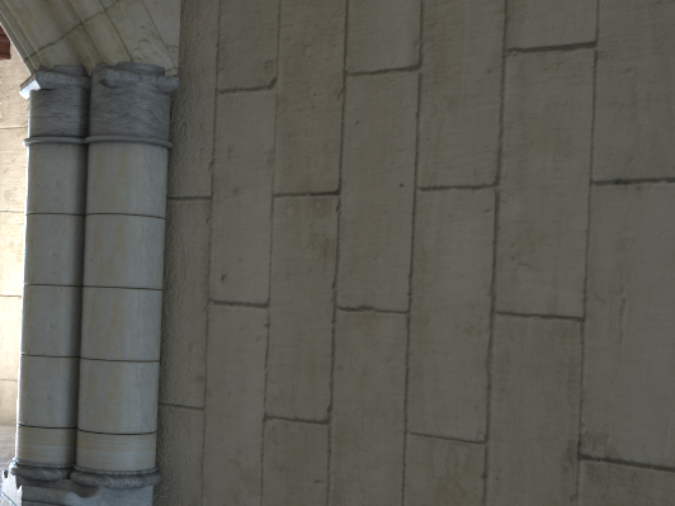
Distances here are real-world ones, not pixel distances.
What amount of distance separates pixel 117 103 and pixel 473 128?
1.15 meters

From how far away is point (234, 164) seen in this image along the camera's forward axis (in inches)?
140

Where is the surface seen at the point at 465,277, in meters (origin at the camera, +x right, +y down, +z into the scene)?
(0.34, 0.07, 3.07)

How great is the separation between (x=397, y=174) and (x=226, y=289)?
701 mm

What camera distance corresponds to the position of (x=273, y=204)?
11.4 ft

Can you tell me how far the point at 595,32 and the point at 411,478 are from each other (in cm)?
126

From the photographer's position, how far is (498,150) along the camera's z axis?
3.04 meters

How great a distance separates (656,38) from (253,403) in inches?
60.7

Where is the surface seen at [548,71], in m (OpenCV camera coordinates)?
(0.53, -0.46, 2.98)

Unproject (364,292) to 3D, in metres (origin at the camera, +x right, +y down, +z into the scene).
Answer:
(0.08, 0.11, 3.25)

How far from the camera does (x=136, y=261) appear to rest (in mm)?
3521

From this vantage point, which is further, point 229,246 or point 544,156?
point 229,246

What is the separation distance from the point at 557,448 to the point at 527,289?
1.35 ft

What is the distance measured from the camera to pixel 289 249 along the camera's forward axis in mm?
3413

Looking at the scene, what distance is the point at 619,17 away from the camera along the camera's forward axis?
2.88 m

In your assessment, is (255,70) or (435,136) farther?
(255,70)

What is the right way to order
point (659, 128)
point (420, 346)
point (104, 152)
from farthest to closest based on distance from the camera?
point (104, 152)
point (420, 346)
point (659, 128)

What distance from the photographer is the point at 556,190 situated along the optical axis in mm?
2941

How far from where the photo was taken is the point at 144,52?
3587 millimetres

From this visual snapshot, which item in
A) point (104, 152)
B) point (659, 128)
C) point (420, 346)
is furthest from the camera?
point (104, 152)

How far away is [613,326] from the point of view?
9.28ft

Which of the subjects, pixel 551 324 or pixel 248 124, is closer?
pixel 551 324

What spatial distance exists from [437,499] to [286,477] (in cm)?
52
